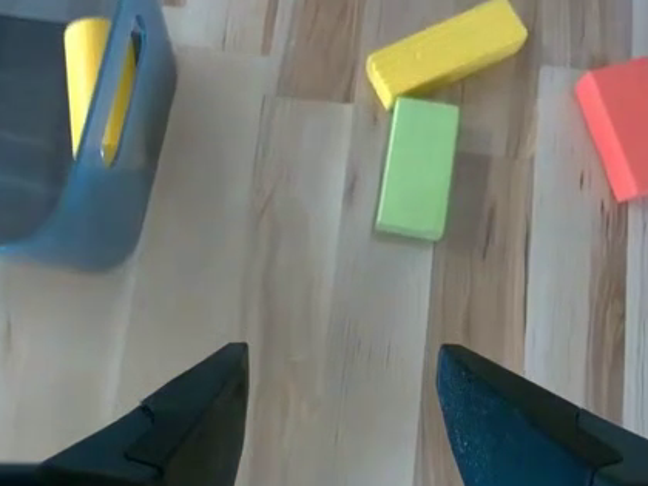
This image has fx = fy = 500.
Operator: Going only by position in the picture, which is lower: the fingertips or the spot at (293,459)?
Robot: The spot at (293,459)
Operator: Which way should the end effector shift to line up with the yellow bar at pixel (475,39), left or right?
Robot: right
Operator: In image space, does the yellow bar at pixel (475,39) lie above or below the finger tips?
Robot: Above
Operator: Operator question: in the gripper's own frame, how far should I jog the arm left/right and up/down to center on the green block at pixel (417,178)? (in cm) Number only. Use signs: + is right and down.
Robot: 3.8, -2.3
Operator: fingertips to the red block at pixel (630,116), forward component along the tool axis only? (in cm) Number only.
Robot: 13.6
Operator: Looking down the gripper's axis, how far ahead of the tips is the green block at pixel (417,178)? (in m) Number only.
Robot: 0.126
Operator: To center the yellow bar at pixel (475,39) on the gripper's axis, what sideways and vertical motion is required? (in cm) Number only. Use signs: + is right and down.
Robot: 6.7, -8.2
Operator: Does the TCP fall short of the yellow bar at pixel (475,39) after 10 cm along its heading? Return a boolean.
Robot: True
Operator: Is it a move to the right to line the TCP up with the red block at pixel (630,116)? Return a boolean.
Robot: True
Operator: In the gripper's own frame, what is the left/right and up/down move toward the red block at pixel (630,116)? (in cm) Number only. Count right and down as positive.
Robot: 13.4, -5.0
